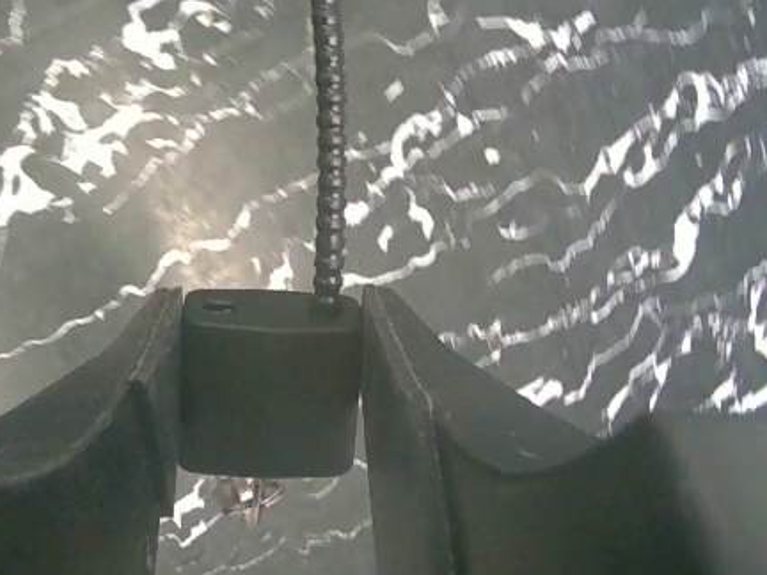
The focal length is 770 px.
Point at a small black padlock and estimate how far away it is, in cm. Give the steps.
Pixel: (268, 394)
Edge pixels: (268, 477), (273, 292)
Size in the image = √((273 - 268)² + (477 - 292)²) = 185 px
Physical size ≈ 3.3 cm
Depth = focal length · physical size / size in the image = 770 · 3.3 / 185 = 13.7 cm
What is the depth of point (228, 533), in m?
0.35
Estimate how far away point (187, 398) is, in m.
0.13
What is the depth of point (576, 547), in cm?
4.9
